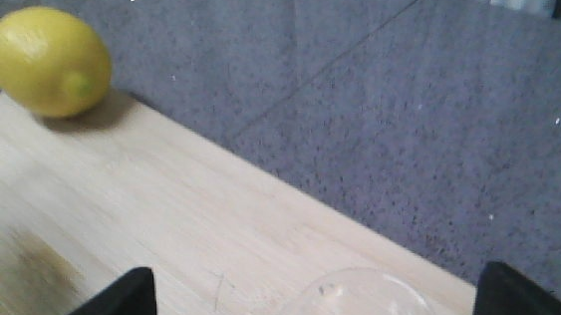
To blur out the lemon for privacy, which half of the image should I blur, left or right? Left
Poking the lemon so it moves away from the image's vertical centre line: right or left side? Right
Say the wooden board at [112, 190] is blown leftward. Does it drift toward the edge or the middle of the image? The edge
